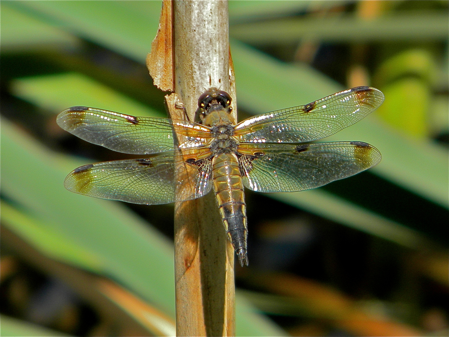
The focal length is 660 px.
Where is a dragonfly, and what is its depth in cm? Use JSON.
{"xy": [222, 153], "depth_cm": 15.2}
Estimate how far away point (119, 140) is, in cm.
15.1
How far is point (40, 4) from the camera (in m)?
0.173
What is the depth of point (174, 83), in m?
0.128
